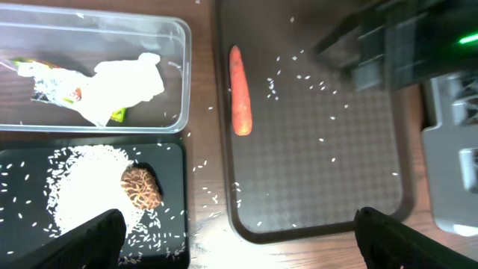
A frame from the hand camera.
Along the gripper's pointing direction, the carrot at (240, 89) lies ahead of the fingertips by 27.4 centimetres.
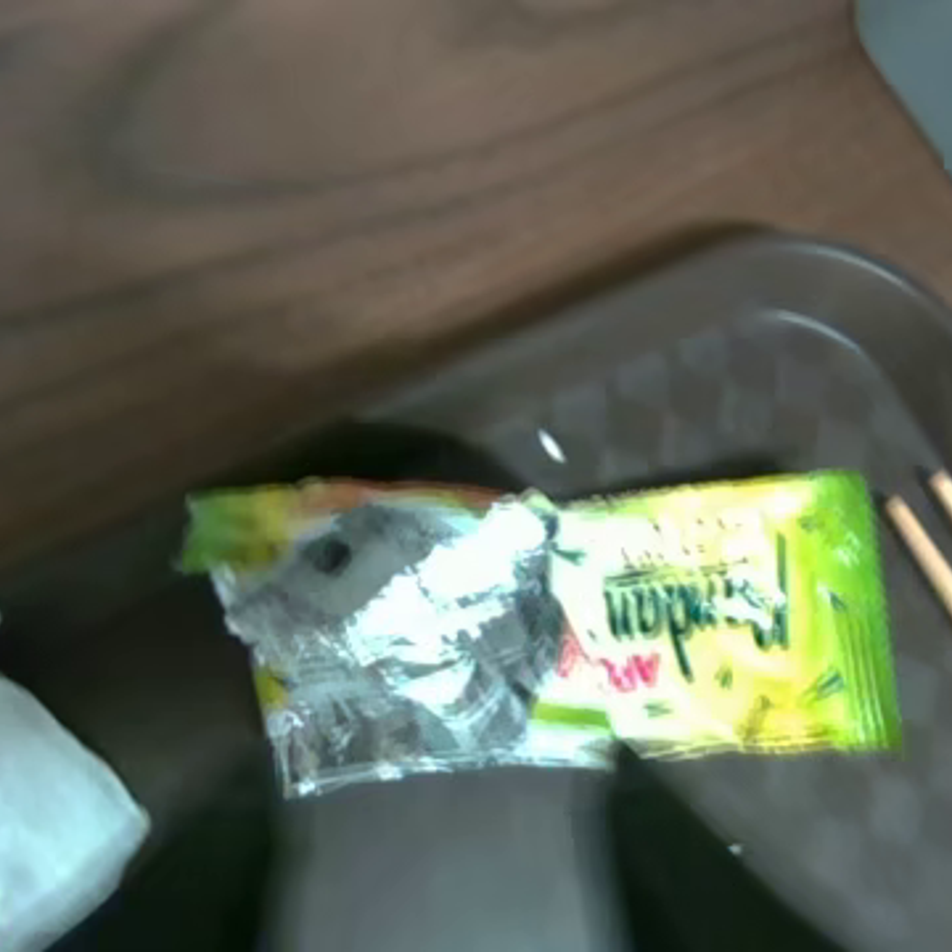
Along the gripper's pointing direction, the yellow-green snack wrapper at (720, 572) lies ahead of the fingertips by 7.9 centimetres.
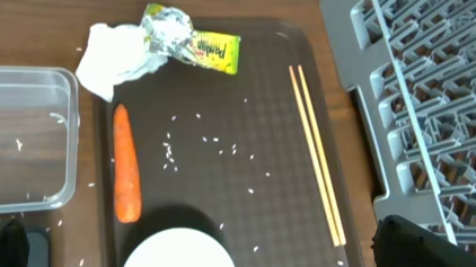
Along the gripper's pointing direction, the carrot at (128, 195) lies ahead of the fingertips by 23.9 centimetres.
